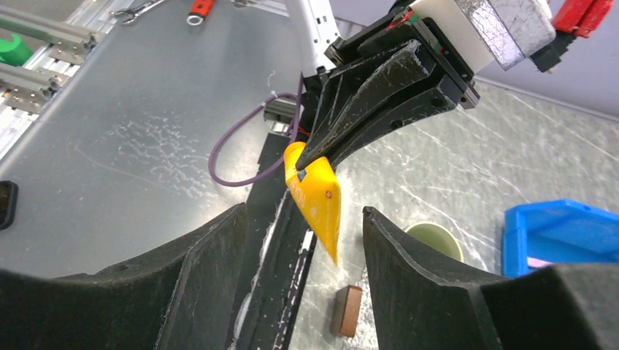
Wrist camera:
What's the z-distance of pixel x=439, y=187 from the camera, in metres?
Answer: 0.572 metres
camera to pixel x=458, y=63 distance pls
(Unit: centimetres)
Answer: 19.5 centimetres
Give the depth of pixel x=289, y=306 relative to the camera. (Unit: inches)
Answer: 17.9 inches
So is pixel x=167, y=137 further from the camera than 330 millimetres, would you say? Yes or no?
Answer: yes
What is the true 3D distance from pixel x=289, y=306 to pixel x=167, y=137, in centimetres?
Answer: 34.5 centimetres
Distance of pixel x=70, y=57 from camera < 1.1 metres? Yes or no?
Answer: yes
